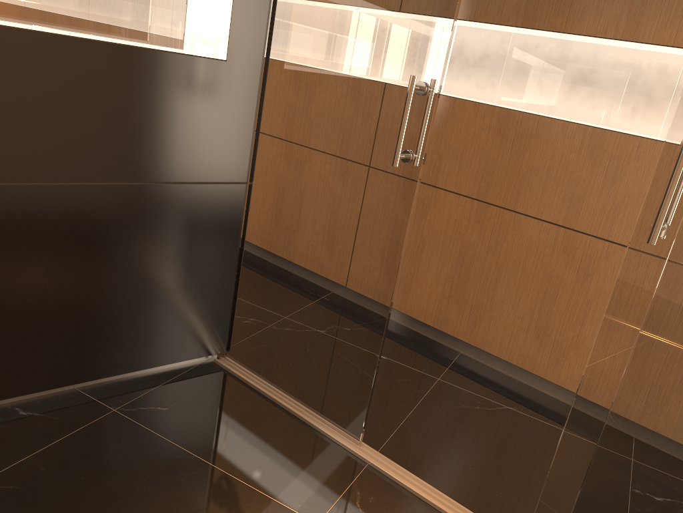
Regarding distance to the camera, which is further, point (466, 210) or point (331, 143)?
point (466, 210)

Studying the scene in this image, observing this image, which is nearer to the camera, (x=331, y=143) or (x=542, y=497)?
(x=542, y=497)

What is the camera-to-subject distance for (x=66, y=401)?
2.48m

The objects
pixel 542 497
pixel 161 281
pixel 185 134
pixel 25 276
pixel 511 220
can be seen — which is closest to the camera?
pixel 542 497

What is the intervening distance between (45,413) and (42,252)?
67 centimetres

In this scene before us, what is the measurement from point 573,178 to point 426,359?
1280 millimetres

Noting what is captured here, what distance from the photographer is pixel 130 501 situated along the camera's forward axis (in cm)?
203

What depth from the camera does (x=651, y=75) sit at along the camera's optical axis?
2.72m

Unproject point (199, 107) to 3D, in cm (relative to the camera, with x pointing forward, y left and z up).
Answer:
(243, 58, 61)

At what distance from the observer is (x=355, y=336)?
2444 millimetres

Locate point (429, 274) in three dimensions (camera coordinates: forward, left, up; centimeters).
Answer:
(359, -53, -11)

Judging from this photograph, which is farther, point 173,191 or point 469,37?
point 469,37

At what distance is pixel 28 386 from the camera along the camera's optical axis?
2.38 m

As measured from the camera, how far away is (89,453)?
221 centimetres

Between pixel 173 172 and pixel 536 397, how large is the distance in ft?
7.34

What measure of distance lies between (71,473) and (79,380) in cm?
50

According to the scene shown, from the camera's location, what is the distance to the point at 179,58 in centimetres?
230

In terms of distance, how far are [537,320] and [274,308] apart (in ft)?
4.80

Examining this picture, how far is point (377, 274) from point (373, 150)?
0.48 m

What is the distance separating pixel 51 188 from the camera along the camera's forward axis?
85.2 inches

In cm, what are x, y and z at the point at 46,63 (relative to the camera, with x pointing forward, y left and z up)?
(201, 100, 65)

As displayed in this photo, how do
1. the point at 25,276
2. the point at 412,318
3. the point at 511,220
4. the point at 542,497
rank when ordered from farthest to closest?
the point at 412,318
the point at 511,220
the point at 25,276
the point at 542,497

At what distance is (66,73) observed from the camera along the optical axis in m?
2.06
